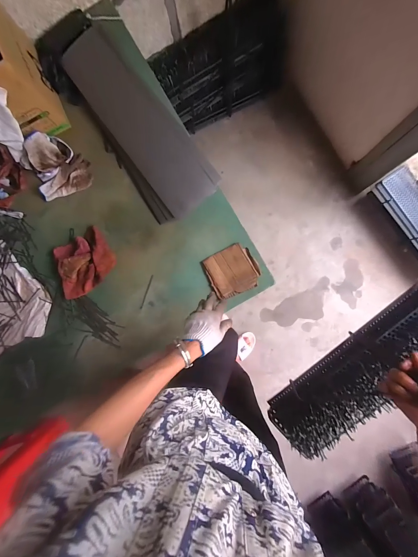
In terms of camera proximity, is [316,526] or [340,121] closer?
[340,121]

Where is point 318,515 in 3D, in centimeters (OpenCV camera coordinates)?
(53.8, 116.7, 120.3)

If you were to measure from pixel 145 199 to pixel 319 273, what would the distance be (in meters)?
1.005

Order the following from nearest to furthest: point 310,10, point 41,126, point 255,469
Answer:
point 255,469, point 41,126, point 310,10

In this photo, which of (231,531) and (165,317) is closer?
(231,531)

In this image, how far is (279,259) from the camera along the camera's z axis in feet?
4.256

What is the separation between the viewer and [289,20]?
88.0 centimetres

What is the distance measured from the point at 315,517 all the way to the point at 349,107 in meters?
1.859

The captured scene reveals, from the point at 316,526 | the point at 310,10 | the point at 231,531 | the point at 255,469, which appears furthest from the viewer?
the point at 316,526

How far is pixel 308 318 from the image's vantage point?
134.6 centimetres

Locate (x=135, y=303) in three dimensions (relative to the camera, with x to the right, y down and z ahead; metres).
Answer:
(-0.226, 0.076, 0.747)

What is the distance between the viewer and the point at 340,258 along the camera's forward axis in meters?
1.289

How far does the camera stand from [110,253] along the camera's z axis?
741mm

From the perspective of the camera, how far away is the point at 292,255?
4.223ft

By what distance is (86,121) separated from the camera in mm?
763

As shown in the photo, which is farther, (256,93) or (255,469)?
(256,93)

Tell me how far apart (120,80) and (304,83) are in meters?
0.735

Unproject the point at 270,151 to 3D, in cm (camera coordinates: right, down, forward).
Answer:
(29.2, -60.6, 116.5)

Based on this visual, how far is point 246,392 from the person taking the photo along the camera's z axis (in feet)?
2.465

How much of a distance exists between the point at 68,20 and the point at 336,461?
2.165 meters

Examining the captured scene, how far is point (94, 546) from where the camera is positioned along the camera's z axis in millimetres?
180

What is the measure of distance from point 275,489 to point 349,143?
1.232 meters

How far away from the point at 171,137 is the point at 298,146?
0.698 m
